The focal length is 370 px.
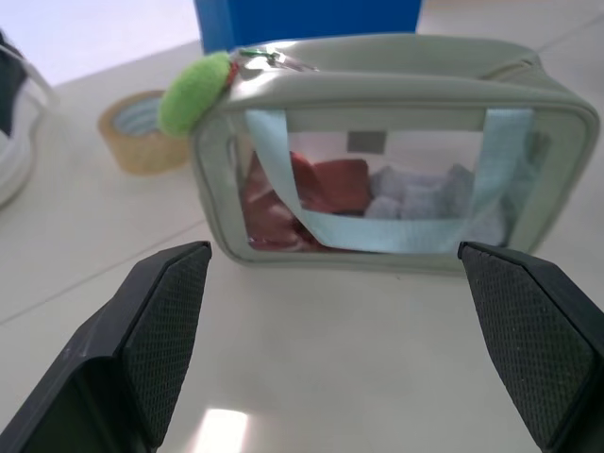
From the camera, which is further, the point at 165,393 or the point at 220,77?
the point at 220,77

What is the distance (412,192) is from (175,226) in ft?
0.711

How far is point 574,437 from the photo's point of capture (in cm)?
6.2

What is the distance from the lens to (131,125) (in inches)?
15.41

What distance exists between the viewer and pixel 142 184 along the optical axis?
39.1 centimetres

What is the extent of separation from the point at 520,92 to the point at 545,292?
0.570 ft

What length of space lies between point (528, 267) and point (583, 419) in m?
0.027

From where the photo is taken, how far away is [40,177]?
402 millimetres

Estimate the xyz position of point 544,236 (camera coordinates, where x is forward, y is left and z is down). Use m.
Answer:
(0.268, -0.176, 0.006)

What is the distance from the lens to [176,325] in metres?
0.076

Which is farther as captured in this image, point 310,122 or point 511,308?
point 310,122

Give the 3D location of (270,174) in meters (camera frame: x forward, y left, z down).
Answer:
(0.232, 0.019, -0.034)

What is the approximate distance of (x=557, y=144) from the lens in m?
0.216

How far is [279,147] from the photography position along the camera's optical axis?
8.64 inches

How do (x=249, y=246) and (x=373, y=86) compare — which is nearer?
(x=373, y=86)

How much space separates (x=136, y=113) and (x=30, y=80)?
0.179 metres

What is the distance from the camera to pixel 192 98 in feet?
0.647

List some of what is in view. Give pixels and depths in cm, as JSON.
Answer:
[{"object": "tape roll", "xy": [138, 129], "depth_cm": 38.7}]
